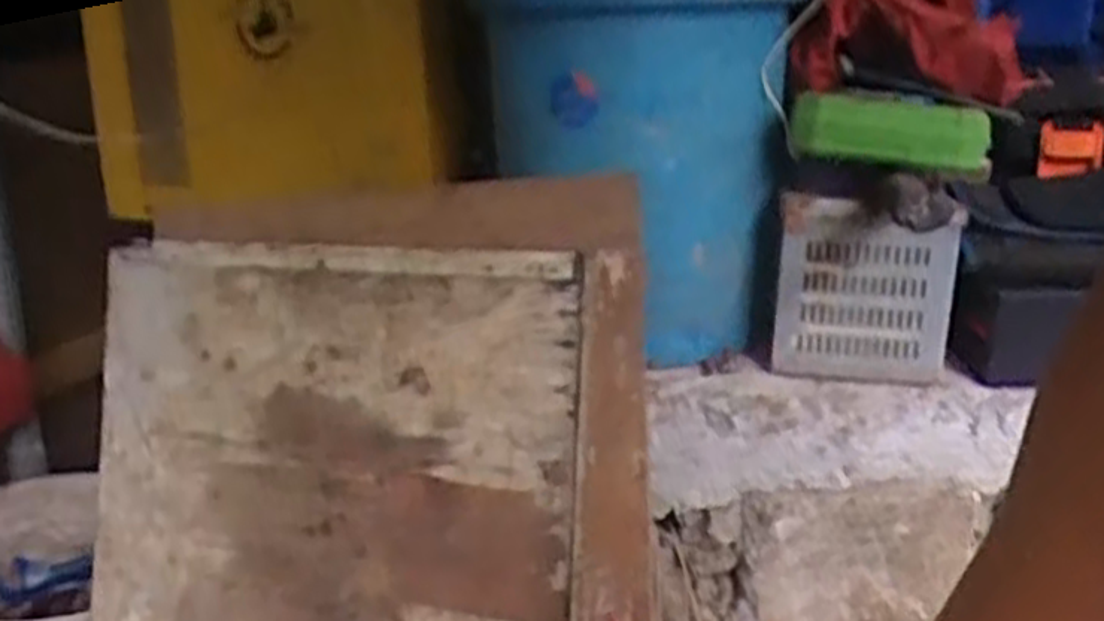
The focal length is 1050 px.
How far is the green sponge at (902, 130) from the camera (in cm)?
85.1
